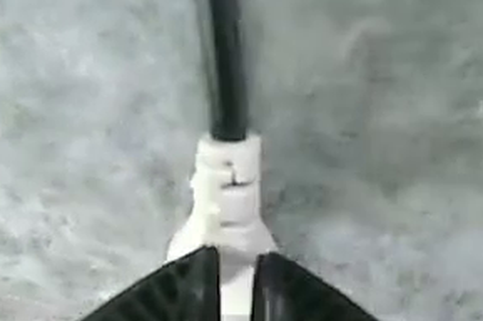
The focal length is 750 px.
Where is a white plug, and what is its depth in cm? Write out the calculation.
Pixel: (226, 221)
Opposite edges: (186, 222), (274, 248)
Apparent size = sqrt((274 - 186)**2 + (248 - 222)**2) = 92 px
True size ~ 1.6 cm
Depth = focal length * true size / apparent size = 750 * 1.6 / 92 = 13.0 cm
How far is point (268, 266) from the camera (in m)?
0.12
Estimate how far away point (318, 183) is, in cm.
12.4
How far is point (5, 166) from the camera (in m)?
0.12
